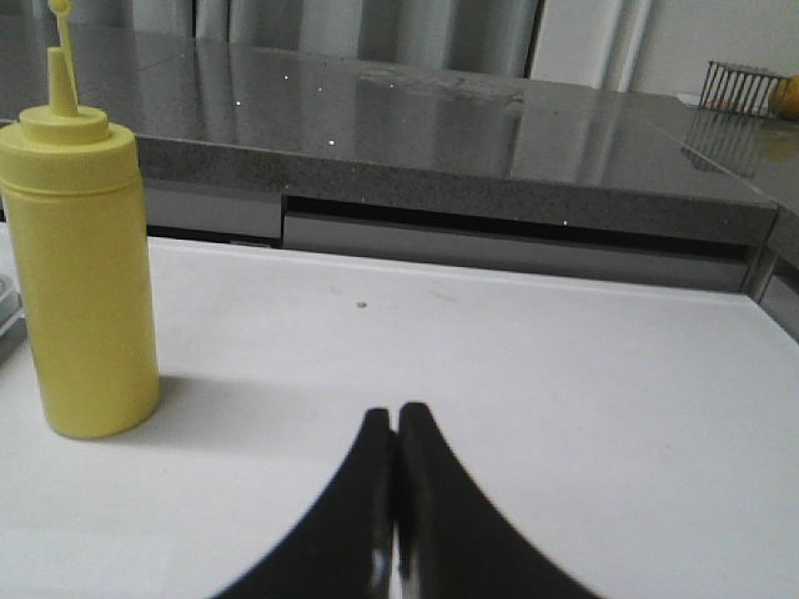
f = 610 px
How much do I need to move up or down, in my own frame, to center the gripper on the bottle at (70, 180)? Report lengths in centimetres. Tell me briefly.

2 centimetres up relative to the gripper axis.

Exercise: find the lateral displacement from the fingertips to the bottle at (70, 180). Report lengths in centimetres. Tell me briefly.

Should be 15 centimetres left.

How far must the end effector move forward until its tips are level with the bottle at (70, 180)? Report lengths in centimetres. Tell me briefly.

Something like 18 centimetres.

